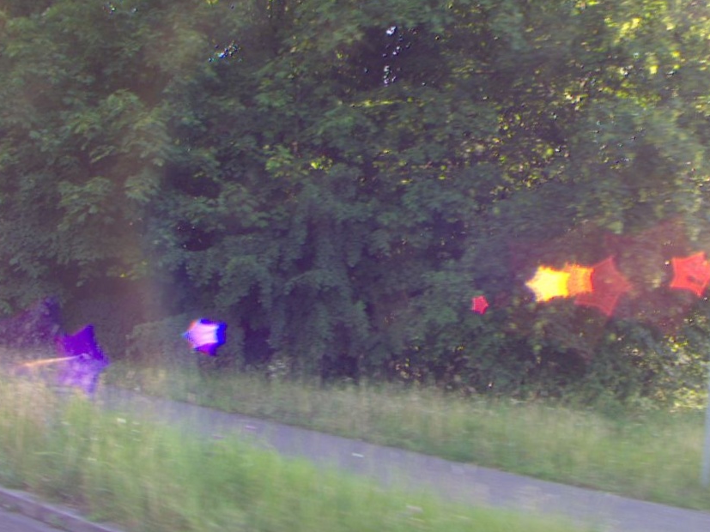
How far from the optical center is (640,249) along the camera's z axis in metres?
13.6

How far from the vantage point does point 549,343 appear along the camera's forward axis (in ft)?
47.9

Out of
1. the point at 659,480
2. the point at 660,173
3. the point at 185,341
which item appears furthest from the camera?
the point at 185,341

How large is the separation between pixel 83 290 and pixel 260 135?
20.2ft

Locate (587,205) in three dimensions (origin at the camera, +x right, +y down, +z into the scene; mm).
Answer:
(3538, -867, 13005)

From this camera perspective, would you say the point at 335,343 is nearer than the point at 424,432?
No

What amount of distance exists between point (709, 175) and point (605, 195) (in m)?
1.85

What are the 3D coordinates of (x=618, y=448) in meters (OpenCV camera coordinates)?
(3.14, 2.09, 10.01)

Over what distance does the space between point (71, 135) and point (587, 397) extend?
9.59 meters

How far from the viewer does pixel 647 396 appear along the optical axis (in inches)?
630

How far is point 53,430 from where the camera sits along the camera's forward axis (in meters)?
6.76

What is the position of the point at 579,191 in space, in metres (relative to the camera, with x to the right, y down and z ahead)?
(3.56, -1.12, 13.65)

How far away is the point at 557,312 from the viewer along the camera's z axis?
13.3m

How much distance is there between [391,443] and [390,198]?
731 centimetres

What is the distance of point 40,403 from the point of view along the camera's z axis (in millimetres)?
7273

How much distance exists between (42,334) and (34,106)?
4153 mm

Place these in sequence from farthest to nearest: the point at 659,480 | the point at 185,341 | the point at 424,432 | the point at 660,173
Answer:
the point at 185,341, the point at 660,173, the point at 424,432, the point at 659,480

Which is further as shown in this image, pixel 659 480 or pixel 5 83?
pixel 5 83

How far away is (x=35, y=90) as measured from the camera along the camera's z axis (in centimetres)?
1484

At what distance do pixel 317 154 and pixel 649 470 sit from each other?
33.6 feet

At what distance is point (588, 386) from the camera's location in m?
14.2

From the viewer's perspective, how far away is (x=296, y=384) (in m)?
13.2

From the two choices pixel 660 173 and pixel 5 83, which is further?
pixel 5 83
